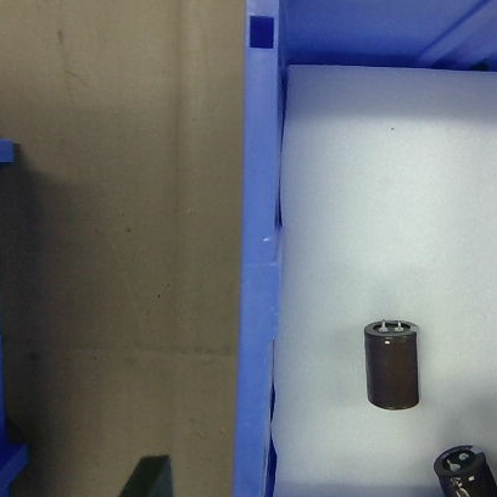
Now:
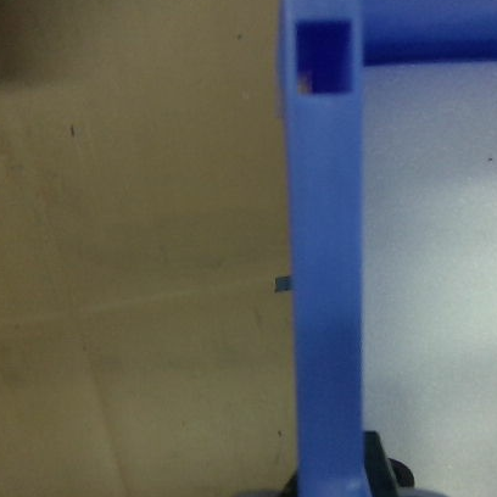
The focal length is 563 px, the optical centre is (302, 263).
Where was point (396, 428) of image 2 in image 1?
out of view
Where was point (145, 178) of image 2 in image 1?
out of view
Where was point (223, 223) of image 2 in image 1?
out of view
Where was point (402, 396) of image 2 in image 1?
out of view
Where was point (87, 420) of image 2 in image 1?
out of view
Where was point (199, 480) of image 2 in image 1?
out of view
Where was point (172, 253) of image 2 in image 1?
out of view
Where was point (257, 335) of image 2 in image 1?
out of view
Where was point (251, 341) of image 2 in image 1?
out of view
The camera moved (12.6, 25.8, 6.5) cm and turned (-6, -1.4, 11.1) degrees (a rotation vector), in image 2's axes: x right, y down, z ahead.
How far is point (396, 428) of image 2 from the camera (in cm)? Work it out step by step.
In image 1: out of view, so can't triangulate
Depth ≈ 39.4 cm
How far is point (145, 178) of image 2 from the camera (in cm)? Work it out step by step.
In image 1: out of view, so can't triangulate
Depth ≈ 34.3 cm
